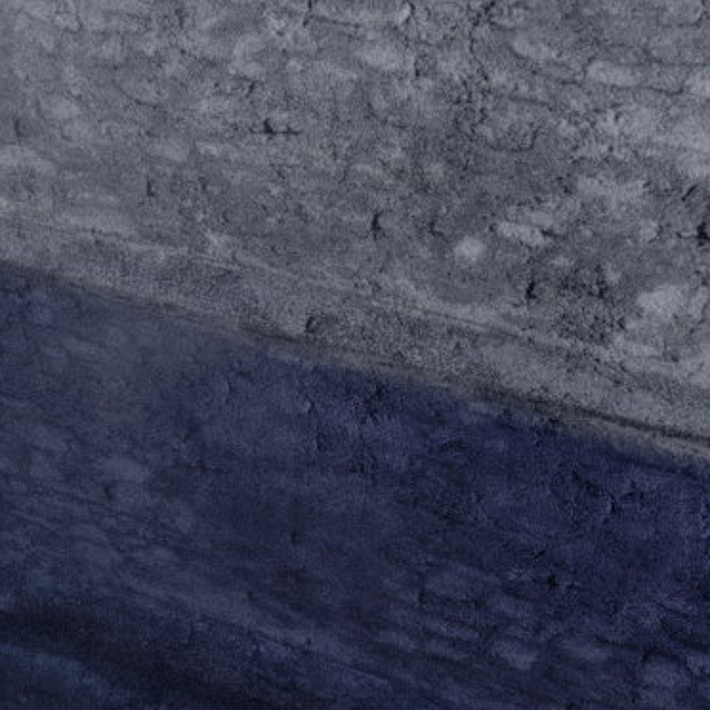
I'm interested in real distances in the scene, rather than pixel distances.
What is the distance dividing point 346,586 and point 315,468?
71 centimetres

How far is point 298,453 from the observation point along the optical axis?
9.04ft

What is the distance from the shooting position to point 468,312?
250cm

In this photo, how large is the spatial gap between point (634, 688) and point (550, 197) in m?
2.29

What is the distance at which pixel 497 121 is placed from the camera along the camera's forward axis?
2.16 m

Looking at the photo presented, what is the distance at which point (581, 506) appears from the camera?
262 centimetres

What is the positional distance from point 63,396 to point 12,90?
1402 millimetres

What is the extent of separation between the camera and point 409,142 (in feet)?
7.34

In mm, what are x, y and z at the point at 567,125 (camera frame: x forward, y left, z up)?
(2129, -738, 812)

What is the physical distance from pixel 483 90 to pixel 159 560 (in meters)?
2.76

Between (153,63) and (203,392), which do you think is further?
(203,392)

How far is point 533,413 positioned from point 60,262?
6.85 feet

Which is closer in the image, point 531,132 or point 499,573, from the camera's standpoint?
point 531,132

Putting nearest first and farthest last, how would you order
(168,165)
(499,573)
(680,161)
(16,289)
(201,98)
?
(680,161), (201,98), (168,165), (16,289), (499,573)

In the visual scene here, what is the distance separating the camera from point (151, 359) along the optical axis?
8.75ft

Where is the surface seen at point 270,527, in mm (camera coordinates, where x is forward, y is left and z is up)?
(3003, 418, -809)

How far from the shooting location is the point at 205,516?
3050 millimetres

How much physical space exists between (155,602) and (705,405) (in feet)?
9.43

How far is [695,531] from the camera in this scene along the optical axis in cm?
258

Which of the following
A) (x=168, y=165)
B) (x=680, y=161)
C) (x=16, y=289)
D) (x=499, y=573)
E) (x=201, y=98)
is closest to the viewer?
(x=680, y=161)

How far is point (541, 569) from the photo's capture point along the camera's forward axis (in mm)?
2819

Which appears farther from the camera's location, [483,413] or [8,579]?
[8,579]

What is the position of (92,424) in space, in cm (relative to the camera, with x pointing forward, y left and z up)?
(290, 127, -33)
